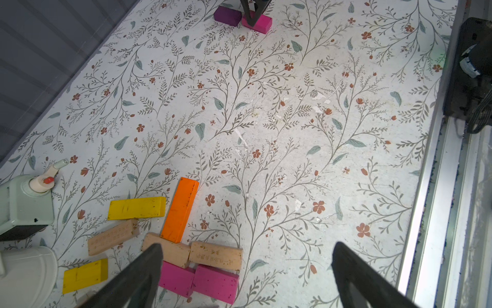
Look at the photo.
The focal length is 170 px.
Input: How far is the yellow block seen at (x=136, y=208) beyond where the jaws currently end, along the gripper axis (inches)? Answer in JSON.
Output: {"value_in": 5.8}
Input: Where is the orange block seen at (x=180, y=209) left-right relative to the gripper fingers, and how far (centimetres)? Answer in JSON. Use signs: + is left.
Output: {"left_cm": 10.2}
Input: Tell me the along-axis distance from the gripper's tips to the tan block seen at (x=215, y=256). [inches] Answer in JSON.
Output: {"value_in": 3.6}
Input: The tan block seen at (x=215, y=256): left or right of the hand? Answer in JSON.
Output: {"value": "left"}
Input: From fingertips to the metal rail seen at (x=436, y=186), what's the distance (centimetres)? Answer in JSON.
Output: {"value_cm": 31.0}
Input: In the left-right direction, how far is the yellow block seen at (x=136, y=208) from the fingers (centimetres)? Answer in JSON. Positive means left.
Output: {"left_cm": 17.4}
